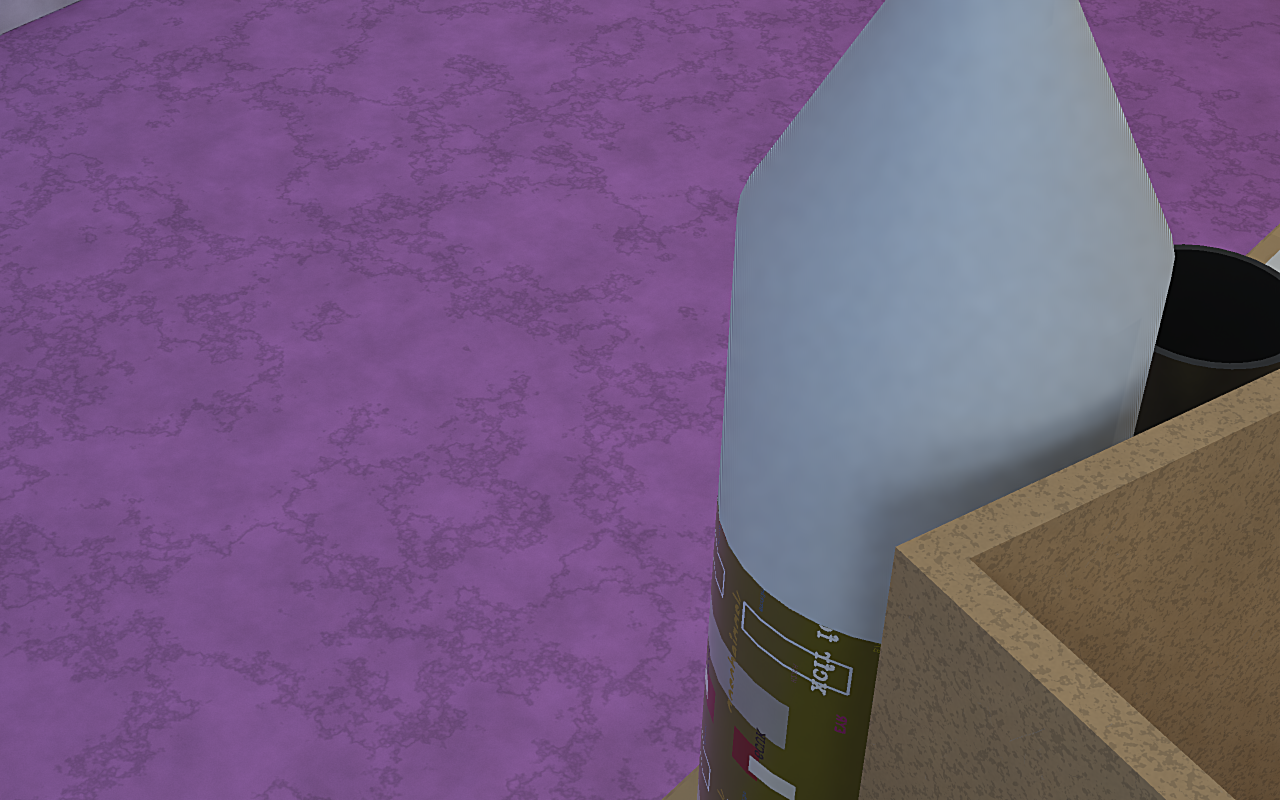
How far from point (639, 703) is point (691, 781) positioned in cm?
93.9

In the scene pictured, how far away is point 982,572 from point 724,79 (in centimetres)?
194.8

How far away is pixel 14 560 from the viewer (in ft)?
5.32

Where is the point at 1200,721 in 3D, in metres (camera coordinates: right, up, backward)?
(0.124, -0.071, -0.439)

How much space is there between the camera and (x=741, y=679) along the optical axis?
0.45m

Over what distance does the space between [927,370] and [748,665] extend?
0.10m

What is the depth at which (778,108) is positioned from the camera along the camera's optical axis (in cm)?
220.4

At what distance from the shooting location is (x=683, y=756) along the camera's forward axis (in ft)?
4.85

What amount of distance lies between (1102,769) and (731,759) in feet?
0.55

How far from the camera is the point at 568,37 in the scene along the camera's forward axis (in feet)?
7.60

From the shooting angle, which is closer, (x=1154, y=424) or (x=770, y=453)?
(x=770, y=453)

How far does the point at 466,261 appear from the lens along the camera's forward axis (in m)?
1.96

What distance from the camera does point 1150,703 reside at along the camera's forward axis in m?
0.42

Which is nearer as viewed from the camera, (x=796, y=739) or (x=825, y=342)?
(x=825, y=342)

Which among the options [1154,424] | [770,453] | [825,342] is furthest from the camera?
[1154,424]

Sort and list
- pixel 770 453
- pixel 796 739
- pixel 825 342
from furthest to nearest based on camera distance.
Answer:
pixel 796 739, pixel 770 453, pixel 825 342

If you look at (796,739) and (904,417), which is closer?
(904,417)

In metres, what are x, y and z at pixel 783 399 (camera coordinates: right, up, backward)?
(0.029, 0.000, -0.396)

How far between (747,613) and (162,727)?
3.713 feet

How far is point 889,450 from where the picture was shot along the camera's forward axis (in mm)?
386

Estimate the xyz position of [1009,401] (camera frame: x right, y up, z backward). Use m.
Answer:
(0.070, 0.000, -0.376)

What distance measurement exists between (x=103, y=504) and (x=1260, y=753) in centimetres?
134.8

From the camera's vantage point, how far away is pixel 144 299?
6.235 ft
